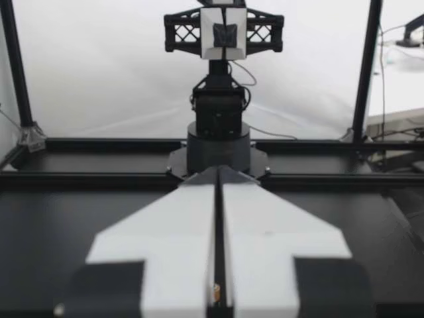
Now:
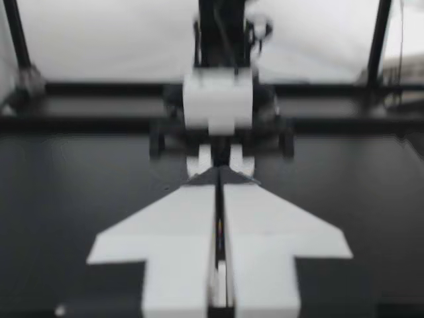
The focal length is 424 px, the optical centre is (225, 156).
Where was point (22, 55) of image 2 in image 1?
[25, 114]
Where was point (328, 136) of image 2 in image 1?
[316, 193]
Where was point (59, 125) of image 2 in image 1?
[58, 182]
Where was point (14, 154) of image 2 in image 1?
[15, 210]
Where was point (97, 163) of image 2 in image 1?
[94, 219]
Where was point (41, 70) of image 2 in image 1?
[42, 128]
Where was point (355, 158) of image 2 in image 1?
[342, 214]
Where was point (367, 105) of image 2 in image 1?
[353, 162]
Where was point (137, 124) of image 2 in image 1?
[134, 180]
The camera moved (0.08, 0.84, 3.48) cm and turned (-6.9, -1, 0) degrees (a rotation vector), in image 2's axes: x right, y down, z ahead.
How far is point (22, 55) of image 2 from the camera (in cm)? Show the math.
Same point in image 1: (25, 114)
Lens distortion: small
With the camera's turn undone = (25, 114) rotated by (6.9, 1, 0) degrees = (30, 62)
Parallax in x = 30 - 22 = 8 px, too small to triangulate
Depth: about 90.6 cm
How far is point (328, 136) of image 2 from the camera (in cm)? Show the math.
Same point in image 1: (316, 193)
Lens distortion: small
With the camera's turn undone = (316, 193) rotated by (6.9, 1, 0) degrees = (323, 142)
Parallax in y = 142 - 136 = 6 px, too small to triangulate
Depth: about 71.3 cm
